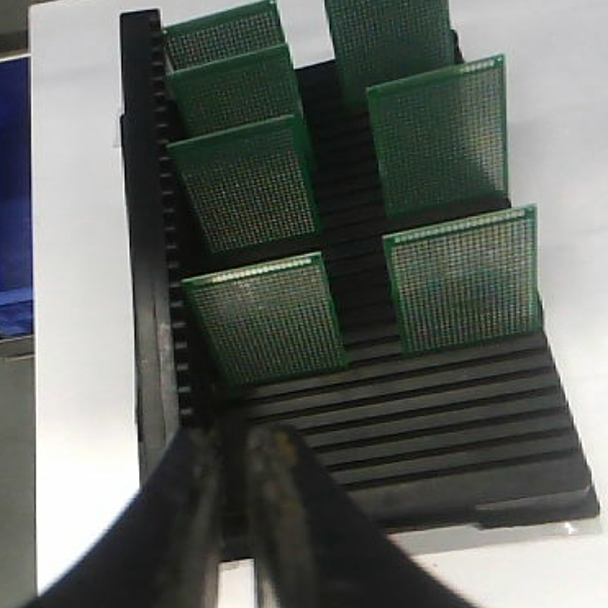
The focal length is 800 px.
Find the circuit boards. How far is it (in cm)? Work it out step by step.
Position in the image: (264, 318)
Edges: (206, 335), (335, 309)
Apparent size = sqrt((335 - 206)^2 + (335 - 309)^2) = 132 px
True size: about 5.8 cm
Distance = focal length * true size / apparent size = 800 * 5.8 / 132 = 35.2 cm
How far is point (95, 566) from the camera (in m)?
0.081
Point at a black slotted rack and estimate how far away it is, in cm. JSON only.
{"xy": [425, 417], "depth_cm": 35.9}
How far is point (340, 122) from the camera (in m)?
0.436
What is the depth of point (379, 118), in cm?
36.4
